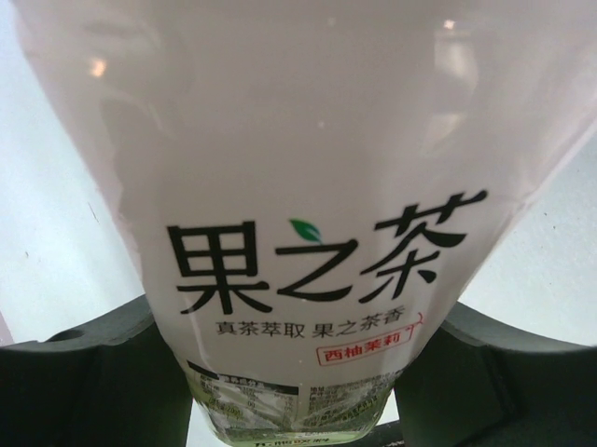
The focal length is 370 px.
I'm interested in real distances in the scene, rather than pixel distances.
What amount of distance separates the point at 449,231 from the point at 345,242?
0.063 ft

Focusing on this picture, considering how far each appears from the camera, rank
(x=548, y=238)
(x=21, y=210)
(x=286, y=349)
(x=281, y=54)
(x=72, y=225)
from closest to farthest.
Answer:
1. (x=281, y=54)
2. (x=286, y=349)
3. (x=548, y=238)
4. (x=72, y=225)
5. (x=21, y=210)

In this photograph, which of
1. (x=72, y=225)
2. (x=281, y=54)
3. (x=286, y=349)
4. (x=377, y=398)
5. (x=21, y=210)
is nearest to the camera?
(x=281, y=54)

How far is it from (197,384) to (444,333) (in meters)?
0.060

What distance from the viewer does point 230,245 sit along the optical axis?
0.200 feet

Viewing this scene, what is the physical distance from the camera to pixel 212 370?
0.082m

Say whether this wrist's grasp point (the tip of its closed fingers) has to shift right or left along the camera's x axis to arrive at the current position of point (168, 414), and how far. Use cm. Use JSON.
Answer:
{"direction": "left", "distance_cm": 3.4}

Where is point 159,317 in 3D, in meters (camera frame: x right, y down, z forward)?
(-0.030, 0.019, 0.077)

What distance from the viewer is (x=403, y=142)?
5.5 centimetres

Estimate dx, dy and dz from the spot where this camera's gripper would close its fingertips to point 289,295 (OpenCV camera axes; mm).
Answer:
(0, -5, -83)

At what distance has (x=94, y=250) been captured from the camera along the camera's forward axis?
0.418m

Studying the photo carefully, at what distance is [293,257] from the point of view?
0.204 feet

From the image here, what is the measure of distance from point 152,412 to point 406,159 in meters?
0.081

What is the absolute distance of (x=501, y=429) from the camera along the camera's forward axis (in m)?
0.064

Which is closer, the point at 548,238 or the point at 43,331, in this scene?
the point at 548,238

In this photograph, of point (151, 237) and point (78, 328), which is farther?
point (78, 328)

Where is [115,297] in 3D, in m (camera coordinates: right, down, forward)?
(-0.214, 0.081, 0.414)

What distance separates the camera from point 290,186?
5.6 cm

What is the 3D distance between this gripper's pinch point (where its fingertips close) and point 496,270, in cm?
18.5

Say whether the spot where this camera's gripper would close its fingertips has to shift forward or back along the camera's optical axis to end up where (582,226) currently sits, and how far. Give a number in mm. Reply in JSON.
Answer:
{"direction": "forward", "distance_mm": 93}

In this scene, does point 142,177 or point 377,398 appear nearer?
point 142,177

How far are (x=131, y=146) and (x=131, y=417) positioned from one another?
0.190 ft

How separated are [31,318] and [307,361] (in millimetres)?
547

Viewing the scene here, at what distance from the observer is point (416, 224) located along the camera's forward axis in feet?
0.202

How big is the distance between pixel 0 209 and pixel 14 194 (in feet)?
0.122

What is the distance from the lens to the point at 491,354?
0.062 m

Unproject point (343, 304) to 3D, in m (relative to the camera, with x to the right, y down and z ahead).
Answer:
(0.008, 0.015, 0.068)
